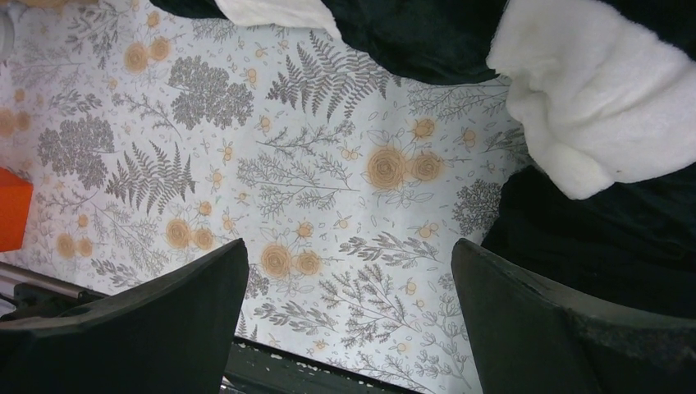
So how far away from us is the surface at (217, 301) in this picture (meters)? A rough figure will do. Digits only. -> 0.12
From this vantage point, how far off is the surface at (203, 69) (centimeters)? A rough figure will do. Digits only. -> 43
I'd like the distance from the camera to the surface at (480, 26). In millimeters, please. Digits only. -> 208
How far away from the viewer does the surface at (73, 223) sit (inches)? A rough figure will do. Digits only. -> 21
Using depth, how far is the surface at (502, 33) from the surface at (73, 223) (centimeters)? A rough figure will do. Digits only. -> 61
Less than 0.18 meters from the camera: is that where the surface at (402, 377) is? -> No.
